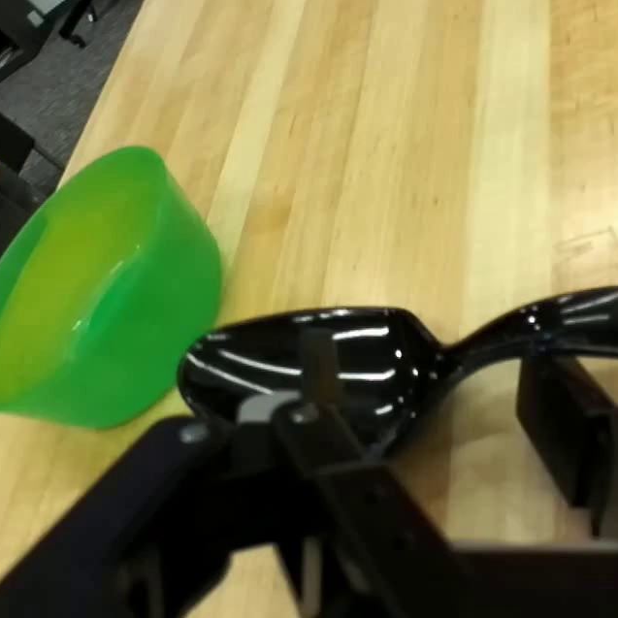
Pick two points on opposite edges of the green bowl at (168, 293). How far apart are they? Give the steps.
Physical size ≈ 10.2 cm
Edge pixels: (25, 416), (177, 184)
Size in the image = sqrt((177 - 25)^2 + (416 - 184)^2) = 277 px
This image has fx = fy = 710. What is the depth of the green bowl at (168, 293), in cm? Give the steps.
Depth = focal length * physical size / size in the image = 710 * 10.2 / 277 = 26.1 cm
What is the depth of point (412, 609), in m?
0.072
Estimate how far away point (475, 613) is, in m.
0.072
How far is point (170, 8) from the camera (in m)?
0.528
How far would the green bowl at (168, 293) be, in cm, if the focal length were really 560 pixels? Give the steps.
Depth = focal length * physical size / size in the image = 560 * 10.2 / 277 = 20.6 cm
